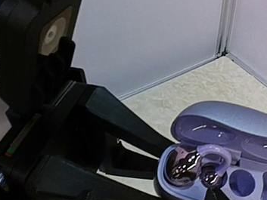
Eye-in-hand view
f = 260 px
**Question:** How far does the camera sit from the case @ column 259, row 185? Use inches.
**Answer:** 3.8

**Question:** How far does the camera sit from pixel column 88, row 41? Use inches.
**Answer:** 22.7

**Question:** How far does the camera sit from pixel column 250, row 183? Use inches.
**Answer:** 3.9

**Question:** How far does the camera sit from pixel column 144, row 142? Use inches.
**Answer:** 5.1

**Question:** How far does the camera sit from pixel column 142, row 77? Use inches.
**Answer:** 29.0

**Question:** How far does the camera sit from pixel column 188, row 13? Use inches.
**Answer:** 26.7

